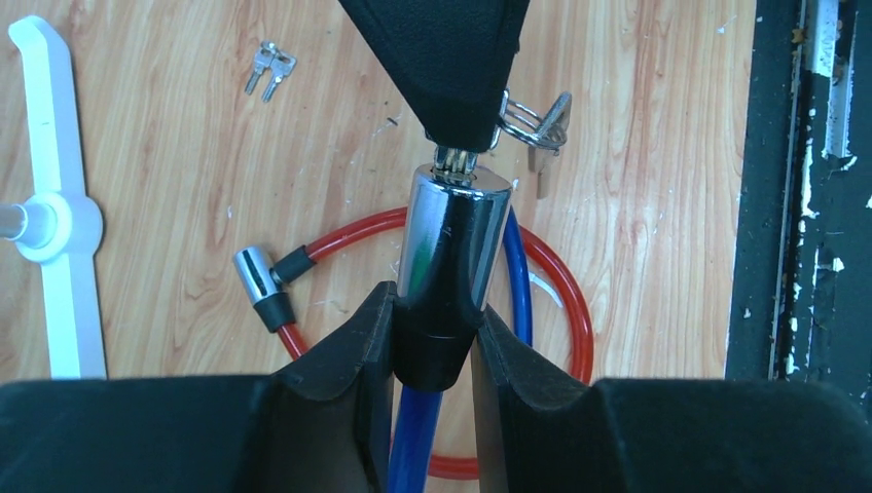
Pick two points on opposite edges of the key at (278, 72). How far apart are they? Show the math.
Actual size: about 4.1 cm
Edge pixels: (264, 100), (288, 54)
Size in the image = sqrt((288 - 264)^2 + (100 - 54)^2) = 52 px
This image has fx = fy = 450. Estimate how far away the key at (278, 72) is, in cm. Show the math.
Depth = focal length * actual size / size in the image = 450 * 4.1 / 52 = 35.5 cm
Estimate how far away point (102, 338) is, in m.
0.348
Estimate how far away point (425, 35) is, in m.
0.080
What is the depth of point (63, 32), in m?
0.401
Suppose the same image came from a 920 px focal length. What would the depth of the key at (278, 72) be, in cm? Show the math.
Depth = focal length * actual size / size in the image = 920 * 4.1 / 52 = 72.5 cm
